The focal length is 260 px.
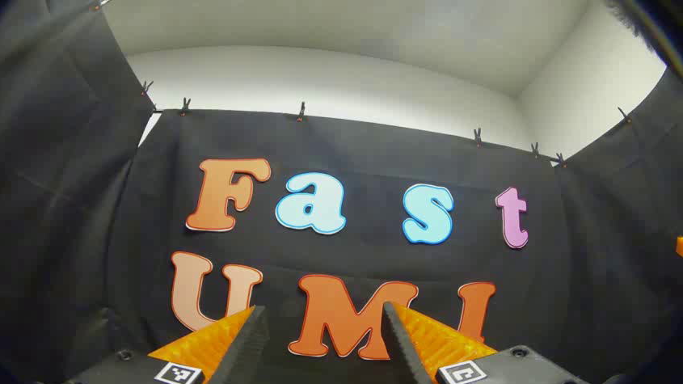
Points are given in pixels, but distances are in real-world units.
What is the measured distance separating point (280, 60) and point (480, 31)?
6.067 feet

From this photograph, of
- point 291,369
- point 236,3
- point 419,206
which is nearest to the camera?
point 291,369

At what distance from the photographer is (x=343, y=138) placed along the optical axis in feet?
3.274

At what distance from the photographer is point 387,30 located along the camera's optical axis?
1.844 metres

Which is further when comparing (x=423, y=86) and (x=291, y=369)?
(x=423, y=86)

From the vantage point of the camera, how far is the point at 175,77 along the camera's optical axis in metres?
1.667

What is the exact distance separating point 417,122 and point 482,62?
1.291 meters

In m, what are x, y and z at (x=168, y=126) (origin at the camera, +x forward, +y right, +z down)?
(0.967, -0.795, -0.349)

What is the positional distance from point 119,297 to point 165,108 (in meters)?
1.037

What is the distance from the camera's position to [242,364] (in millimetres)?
86

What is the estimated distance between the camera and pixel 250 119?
1.028 metres

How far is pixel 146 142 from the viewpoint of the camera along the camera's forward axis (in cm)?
89.2

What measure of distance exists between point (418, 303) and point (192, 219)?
0.821 m

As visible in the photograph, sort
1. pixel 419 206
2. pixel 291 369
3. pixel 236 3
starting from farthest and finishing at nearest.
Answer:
pixel 236 3 > pixel 419 206 > pixel 291 369

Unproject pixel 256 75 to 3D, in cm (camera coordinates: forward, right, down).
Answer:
(173.9, -64.1, -103.1)

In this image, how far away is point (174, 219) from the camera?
0.793 m

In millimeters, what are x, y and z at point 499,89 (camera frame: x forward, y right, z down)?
(2267, 1788, -1276)

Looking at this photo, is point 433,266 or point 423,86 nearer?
point 433,266

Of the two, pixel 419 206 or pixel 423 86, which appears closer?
pixel 419 206

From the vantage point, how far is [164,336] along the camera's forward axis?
0.605 metres

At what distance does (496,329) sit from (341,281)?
608 millimetres

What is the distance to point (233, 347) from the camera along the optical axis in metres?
0.090

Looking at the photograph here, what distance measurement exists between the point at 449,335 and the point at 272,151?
94.6cm
